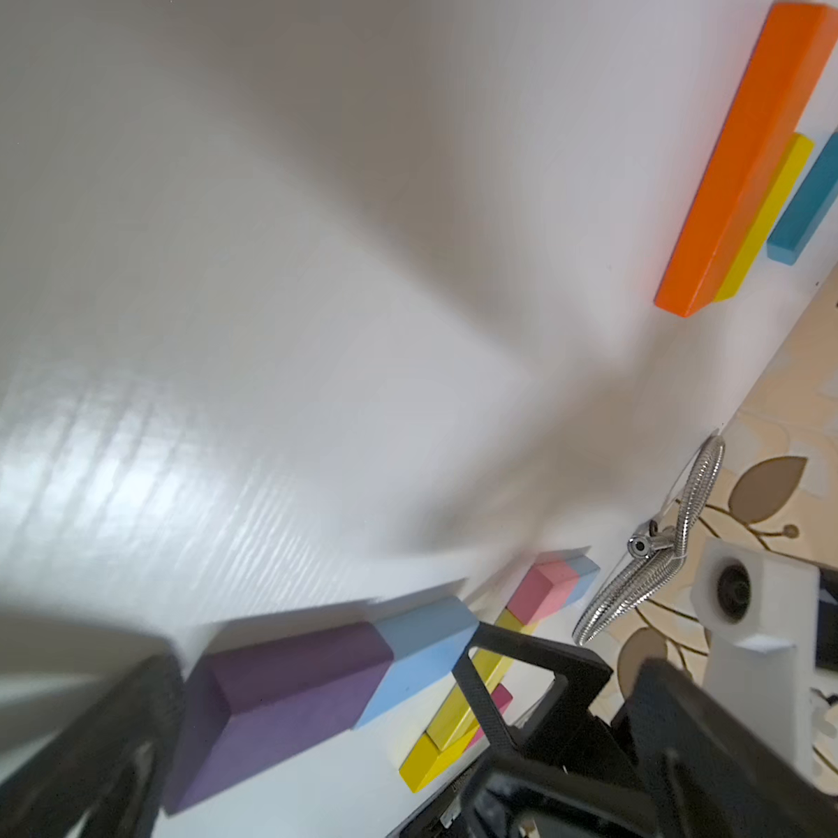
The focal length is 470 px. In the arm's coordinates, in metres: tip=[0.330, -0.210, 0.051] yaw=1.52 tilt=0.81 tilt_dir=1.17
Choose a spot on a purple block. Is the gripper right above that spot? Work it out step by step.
Purple block: pixel (281, 693)
Spot straight below the gripper: (309, 568)
Gap right in the picture: about -0.019 m
Gap up in the picture: about -0.012 m
Picture right, in the arm's axes = (cos(yaw), sin(yaw)) = (cos(1.52), sin(1.52)) = (0.051, 0.999)
Picture up, in the arm's axes = (-sin(yaw), cos(yaw)) = (-0.999, 0.051)
Move = gap right * picture right + gap up * picture up = -0.019 * (0.051, 0.999) + (-0.012) * (-0.999, 0.051) = (0.011, -0.020) m
Target = tip + move = (0.330, -0.210) + (0.011, -0.020) = (0.341, -0.230) m
Distance to move = sqrt(0.011^2 + (-0.020)^2) = 0.023 m
Lined up (within 0.02 m)? 0.023 >= 0.02, so no
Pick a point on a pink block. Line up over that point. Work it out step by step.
Pink block: pixel (551, 580)
Spot straight below the gripper: (309, 568)
Gap right in the picture: about 0.128 m
Gap up in the picture: about -0.136 m
Picture right, in the arm's axes = (cos(yaw), sin(yaw)) = (cos(1.52), sin(1.52)) = (0.051, 0.999)
Picture up, in the arm's axes = (-sin(yaw), cos(yaw)) = (-0.999, 0.051)
Move = gap right * picture right + gap up * picture up = 0.128 * (0.051, 0.999) + (-0.136) * (-0.999, 0.051) = (0.142, 0.121) m
Target = tip + move = (0.330, -0.210) + (0.142, 0.121) = (0.472, -0.089) m
Distance to move = sqrt(0.142^2 + 0.121^2) = 0.187 m
Already lined up (within 0.02 m)? 0.187 >= 0.02, so no
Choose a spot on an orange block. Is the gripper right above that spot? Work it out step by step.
Orange block: pixel (802, 27)
Spot straight below the gripper: (309, 568)
Gap right in the picture: about 0.173 m
Gap up in the picture: about 0.092 m
Picture right, in the arm's axes = (cos(yaw), sin(yaw)) = (cos(1.52), sin(1.52)) = (0.051, 0.999)
Picture up, in the arm's axes = (-sin(yaw), cos(yaw)) = (-0.999, 0.051)
Move = gap right * picture right + gap up * picture up = 0.173 * (0.051, 0.999) + 0.092 * (-0.999, 0.051) = (-0.083, 0.178) m
Target = tip + move = (0.330, -0.210) + (-0.083, 0.178) = (0.247, -0.032) m
Distance to move = sqrt((-0.083)^2 + 0.178^2) = 0.196 m
Lined up (within 0.02 m)? 0.196 >= 0.02, so no
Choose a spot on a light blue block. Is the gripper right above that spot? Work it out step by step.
Light blue block: pixel (835, 164)
Spot straight below the gripper: (309, 568)
Gap right in the picture: about 0.331 m
Gap up in the picture: about 0.031 m
Picture right, in the arm's axes = (cos(yaw), sin(yaw)) = (cos(1.52), sin(1.52)) = (0.051, 0.999)
Picture up, in the arm's axes = (-sin(yaw), cos(yaw)) = (-0.999, 0.051)
Move = gap right * picture right + gap up * picture up = 0.331 * (0.051, 0.999) + 0.031 * (-0.999, 0.051) = (-0.014, 0.332) m
Target = tip + move = (0.330, -0.210) + (-0.014, 0.332) = (0.316, 0.122) m
Distance to move = sqrt((-0.014)^2 + 0.332^2) = 0.332 m
Lined up (within 0.02 m)? 0.332 >= 0.02, so no
